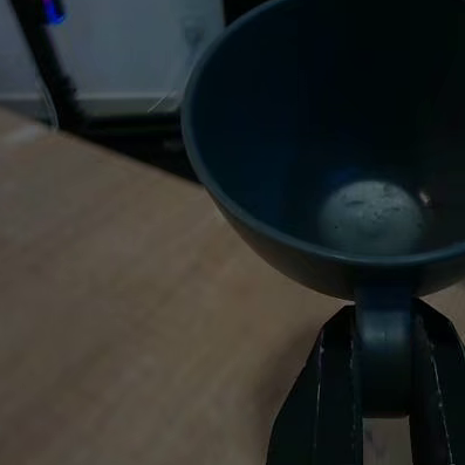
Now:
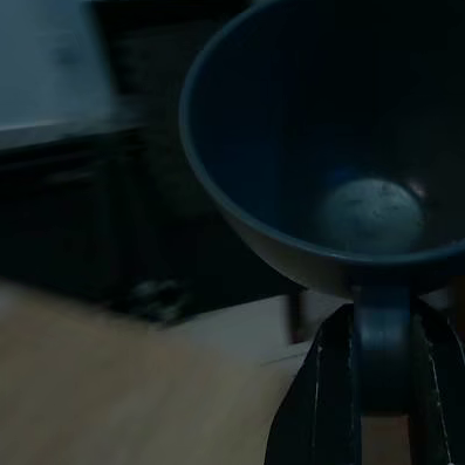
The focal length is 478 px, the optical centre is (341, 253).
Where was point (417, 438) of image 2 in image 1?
on the gripper
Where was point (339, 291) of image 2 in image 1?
on the gripper
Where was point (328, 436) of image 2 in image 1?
on the gripper
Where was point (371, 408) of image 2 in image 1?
on the gripper
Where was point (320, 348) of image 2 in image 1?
on the gripper
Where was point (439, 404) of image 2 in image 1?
on the gripper
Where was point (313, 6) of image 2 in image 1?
moved
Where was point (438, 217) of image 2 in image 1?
moved
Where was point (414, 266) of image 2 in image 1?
on the gripper
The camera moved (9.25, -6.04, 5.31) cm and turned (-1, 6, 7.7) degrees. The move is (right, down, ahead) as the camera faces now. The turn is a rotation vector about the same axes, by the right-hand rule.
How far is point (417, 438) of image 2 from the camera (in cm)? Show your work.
Match in image 1: it moves with the camera, so can't triangulate
Depth by eye: about 8.0 cm
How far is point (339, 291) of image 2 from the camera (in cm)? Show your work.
Match in image 1: it moves with the camera, so can't triangulate
Depth by eye: about 10.5 cm
